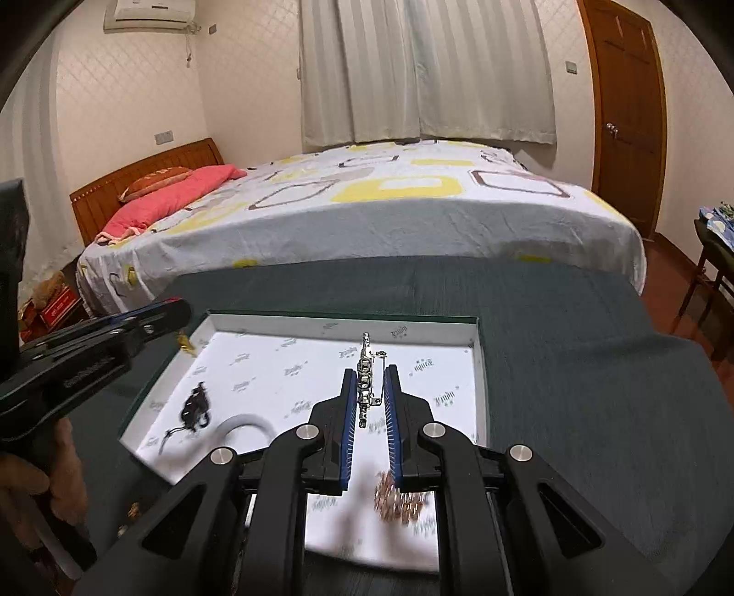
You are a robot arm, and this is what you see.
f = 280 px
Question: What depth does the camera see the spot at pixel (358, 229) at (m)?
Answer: 0.484

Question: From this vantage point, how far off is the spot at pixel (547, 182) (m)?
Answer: 0.548

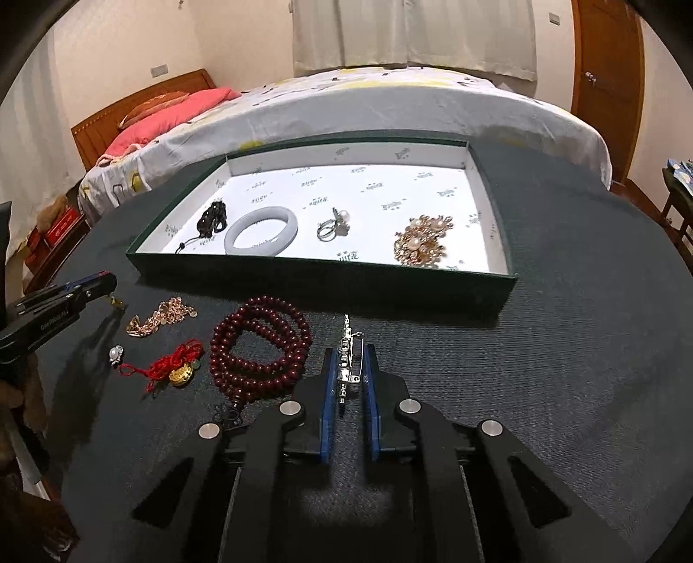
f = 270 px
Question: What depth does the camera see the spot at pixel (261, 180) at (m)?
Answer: 0.310

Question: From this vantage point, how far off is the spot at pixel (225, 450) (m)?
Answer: 0.060

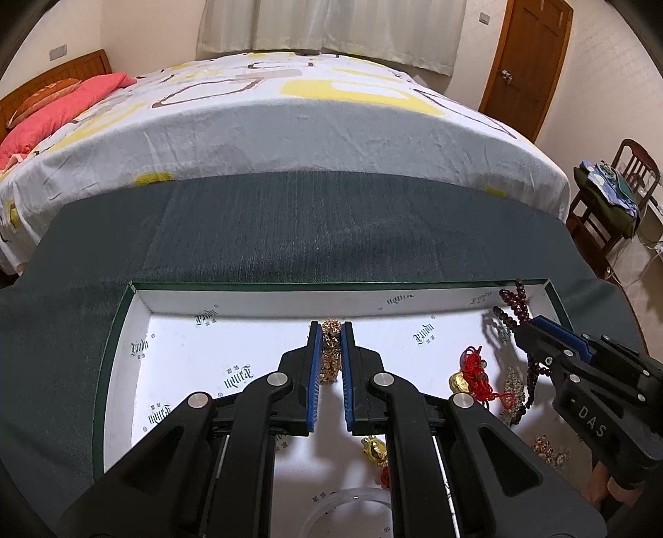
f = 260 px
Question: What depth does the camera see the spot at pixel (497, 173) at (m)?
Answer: 0.351

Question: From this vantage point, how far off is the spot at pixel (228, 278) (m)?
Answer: 0.198

